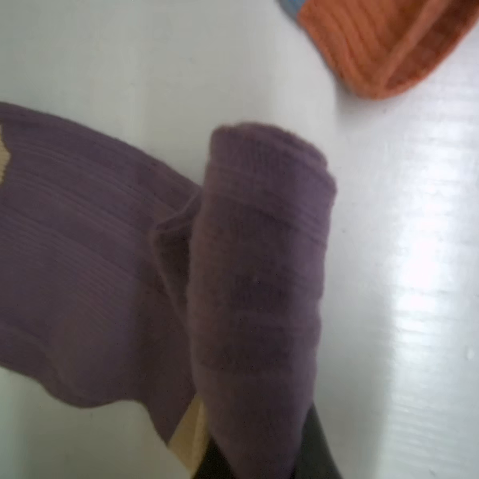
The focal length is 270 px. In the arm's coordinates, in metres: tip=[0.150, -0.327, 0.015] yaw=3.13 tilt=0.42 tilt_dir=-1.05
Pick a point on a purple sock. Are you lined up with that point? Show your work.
Purple sock: pixel (72, 249)
Going straight down, the gripper lands at: (270, 379)
Offset right in the picture ≈ -0.079 m
Offset up in the picture ≈ 0.045 m
Picture right, in the arm's axes = (cos(yaw), sin(yaw)) = (cos(3.13), sin(3.13)) = (-1.000, 0.012)
Picture up, in the arm's axes = (-sin(yaw), cos(yaw)) = (-0.012, -1.000)
Move = offset right × picture right + offset up × picture up = -0.079 × (-1.000, 0.012) + 0.045 × (-0.012, -1.000) = (0.078, -0.046) m
Target = tip + move = (0.150, -0.327) + (0.078, -0.046) = (0.228, -0.373) m
Distance to move = √(0.078² + (-0.046)²) = 0.091 m
Lined up (within 0.02 m)? 0.091 ≥ 0.02, so no
